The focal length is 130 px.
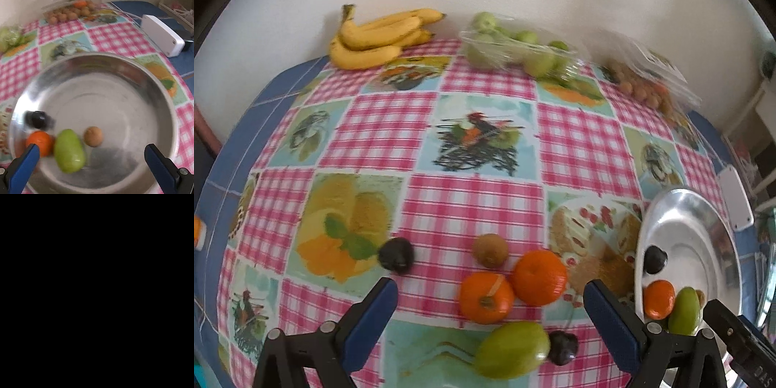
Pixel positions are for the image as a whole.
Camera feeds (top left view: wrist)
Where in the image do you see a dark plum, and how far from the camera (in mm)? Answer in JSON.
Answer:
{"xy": [38, 119], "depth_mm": 163}

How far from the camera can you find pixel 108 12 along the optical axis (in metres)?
0.33

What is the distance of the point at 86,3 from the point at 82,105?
11.45 inches

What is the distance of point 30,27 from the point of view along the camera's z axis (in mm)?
338

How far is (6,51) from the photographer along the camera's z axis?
0.29 meters

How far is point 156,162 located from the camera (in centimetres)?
7.8

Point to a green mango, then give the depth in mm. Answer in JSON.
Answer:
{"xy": [69, 151], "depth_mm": 129}

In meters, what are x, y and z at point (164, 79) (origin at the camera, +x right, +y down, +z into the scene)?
(0.124, -0.035, 0.203)

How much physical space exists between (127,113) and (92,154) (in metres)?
0.08

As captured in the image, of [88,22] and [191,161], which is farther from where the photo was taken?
[88,22]

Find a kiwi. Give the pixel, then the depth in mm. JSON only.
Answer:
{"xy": [93, 136], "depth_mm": 146}

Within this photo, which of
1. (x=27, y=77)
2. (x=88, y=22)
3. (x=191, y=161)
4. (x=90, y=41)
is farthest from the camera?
(x=88, y=22)

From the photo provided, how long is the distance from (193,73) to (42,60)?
1.081 ft

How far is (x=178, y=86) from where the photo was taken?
19.5cm

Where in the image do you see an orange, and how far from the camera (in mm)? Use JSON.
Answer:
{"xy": [40, 142], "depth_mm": 139}

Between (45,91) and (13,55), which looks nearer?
(45,91)

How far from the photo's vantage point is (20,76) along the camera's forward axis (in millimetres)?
230

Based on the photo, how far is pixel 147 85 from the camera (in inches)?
6.84

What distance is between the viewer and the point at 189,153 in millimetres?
139

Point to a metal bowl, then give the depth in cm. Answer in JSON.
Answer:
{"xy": [132, 83], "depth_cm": 19.0}

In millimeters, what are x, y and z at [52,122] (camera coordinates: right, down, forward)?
(-69, 38, 180)

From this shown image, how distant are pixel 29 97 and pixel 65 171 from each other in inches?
4.93
